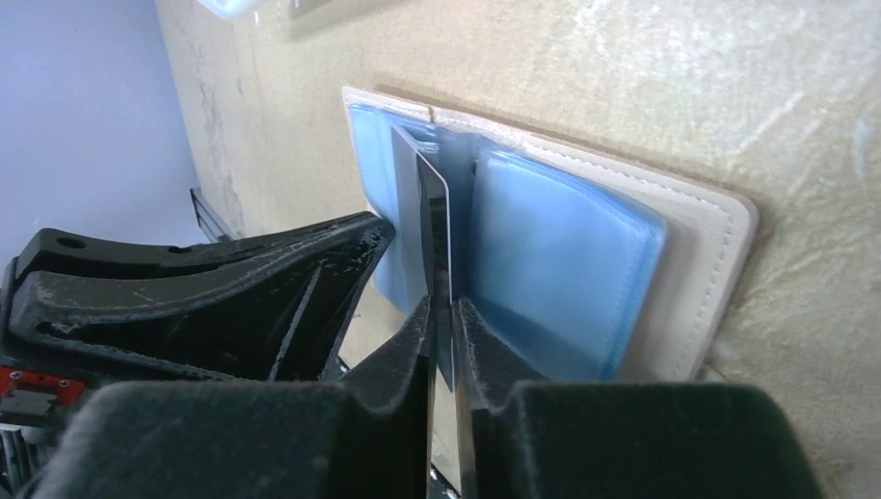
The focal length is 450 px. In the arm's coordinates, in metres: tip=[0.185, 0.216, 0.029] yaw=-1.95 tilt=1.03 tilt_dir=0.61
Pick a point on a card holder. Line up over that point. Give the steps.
Card holder: pixel (558, 241)
Spot straight below the gripper: (482, 289)
Error right in the image ≈ 0.031 m
Error up in the image ≈ 0.027 m
Image right, in the arm's axes = (cos(yaw), sin(yaw)) = (cos(-1.95), sin(-1.95)) = (-0.370, -0.929)
Image up, in the arm's axes = (-sin(yaw), cos(yaw)) = (0.929, -0.370)
Move = error right × image right + error up × image up = 0.031 × (-0.370, -0.929) + 0.027 × (0.929, -0.370) = (0.014, -0.039) m
New position = tip + move = (0.185, 0.216) + (0.014, -0.039) = (0.199, 0.177) m
Distance to move = √(0.014² + (-0.039)²) = 0.041 m
Lined up to begin with (within 0.02 m)? 0.041 ≥ 0.02, so no
